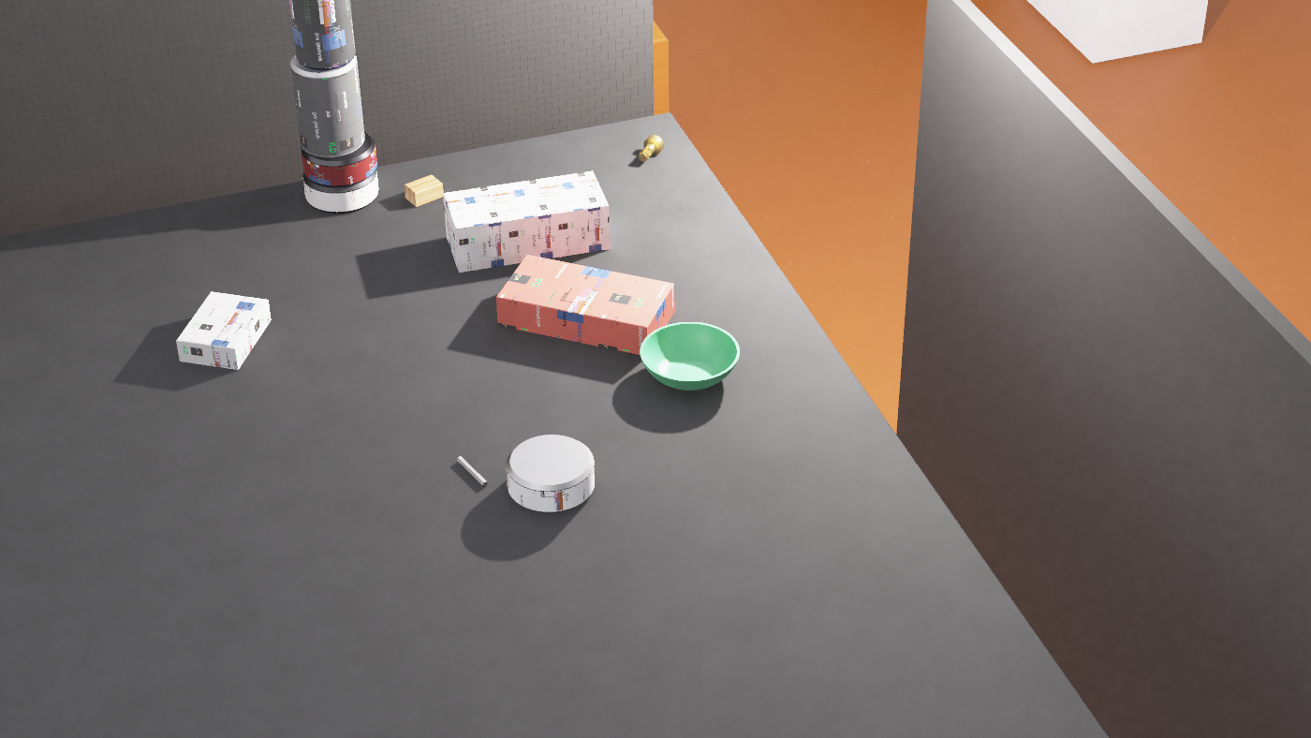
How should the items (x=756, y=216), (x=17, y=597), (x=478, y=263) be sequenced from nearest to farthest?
(x=17, y=597)
(x=478, y=263)
(x=756, y=216)

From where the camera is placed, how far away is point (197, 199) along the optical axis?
2682 mm

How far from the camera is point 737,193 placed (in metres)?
3.717

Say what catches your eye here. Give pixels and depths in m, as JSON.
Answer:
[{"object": "block", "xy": [423, 190], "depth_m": 2.550}, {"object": "bolt", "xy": [651, 147], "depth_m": 2.627}]

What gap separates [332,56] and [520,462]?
1.898 feet

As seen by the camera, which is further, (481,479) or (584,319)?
(584,319)

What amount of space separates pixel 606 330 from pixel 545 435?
0.647ft

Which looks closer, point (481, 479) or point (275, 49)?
point (481, 479)

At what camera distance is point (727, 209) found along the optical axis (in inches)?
100.28

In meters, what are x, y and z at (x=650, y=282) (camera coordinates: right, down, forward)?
(-0.006, -0.093, 2.363)

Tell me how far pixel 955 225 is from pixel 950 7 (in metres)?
0.288

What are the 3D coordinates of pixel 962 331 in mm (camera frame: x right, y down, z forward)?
(400, -49, 2884)

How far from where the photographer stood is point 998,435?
9.320ft

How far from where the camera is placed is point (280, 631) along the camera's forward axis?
199.4 centimetres

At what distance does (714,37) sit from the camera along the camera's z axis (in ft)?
13.618

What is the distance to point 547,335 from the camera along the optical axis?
235.1 cm

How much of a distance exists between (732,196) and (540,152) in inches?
42.97

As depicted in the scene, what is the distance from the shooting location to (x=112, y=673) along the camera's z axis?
76.91 inches
